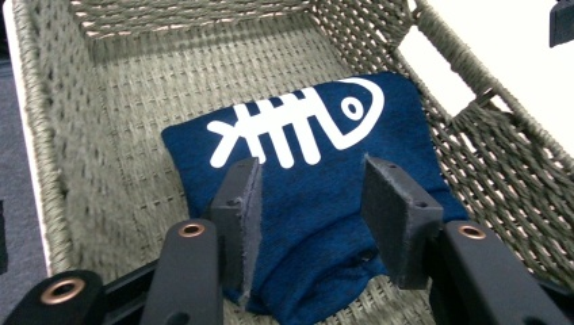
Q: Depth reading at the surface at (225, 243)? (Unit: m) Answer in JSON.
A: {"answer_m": 0.076}
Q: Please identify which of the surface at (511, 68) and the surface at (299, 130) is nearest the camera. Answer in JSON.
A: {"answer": "surface at (299, 130)"}
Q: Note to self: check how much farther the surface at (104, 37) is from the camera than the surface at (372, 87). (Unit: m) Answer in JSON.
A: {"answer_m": 0.046}
